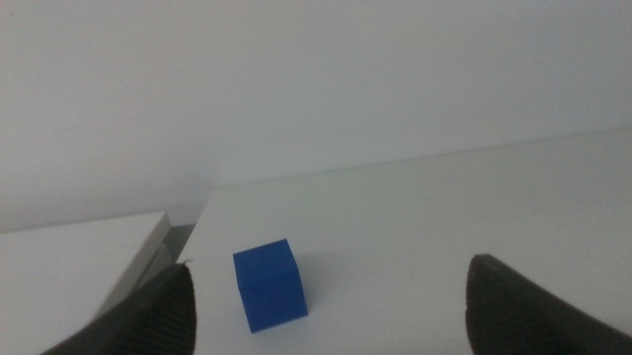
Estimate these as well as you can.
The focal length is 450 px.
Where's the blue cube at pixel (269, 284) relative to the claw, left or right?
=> Left.
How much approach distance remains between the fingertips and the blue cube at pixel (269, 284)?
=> 0.203 m.
